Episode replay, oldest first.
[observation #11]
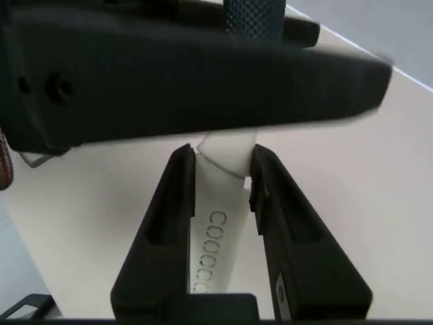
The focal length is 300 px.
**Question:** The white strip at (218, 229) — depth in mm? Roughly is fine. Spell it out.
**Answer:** one hundred twenty-seven millimetres

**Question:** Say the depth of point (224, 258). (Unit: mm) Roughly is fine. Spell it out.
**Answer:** one hundred thirty-five millimetres

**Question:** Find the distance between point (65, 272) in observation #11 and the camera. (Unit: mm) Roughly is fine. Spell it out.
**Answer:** three hundred fifteen millimetres

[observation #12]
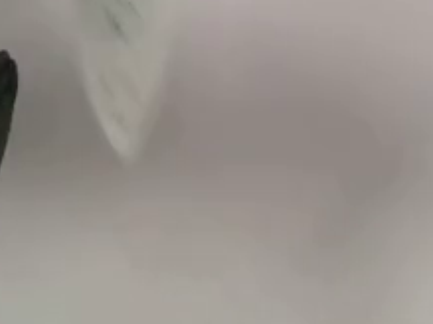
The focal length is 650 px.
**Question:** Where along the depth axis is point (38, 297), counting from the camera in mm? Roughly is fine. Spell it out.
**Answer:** three hundred twenty-six millimetres

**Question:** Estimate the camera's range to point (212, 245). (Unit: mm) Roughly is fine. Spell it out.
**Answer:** three hundred twenty-seven millimetres

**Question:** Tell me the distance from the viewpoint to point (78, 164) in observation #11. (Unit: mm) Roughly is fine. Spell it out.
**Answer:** three hundred seventy-one millimetres

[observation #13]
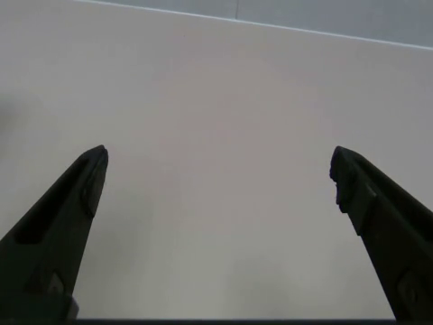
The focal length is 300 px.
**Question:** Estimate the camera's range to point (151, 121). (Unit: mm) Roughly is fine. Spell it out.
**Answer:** four hundred nine millimetres

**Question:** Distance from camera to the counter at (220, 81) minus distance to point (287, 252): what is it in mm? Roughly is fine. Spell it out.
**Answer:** one hundred thirty-nine millimetres

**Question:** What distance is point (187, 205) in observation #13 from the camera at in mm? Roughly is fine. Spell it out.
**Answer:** three hundred forty-four millimetres

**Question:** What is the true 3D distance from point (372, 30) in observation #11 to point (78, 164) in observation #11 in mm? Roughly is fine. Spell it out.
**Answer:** four hundred sixty-eight millimetres

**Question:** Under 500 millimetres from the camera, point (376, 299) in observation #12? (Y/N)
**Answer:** Y

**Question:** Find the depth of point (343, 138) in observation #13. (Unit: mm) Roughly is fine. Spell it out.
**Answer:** four hundred one millimetres

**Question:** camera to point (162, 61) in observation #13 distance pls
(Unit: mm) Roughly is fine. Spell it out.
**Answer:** four hundred seventy-nine millimetres

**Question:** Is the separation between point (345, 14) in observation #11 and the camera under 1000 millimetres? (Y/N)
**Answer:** Y

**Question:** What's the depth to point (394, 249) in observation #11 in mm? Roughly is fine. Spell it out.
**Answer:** three hundred seventeen millimetres

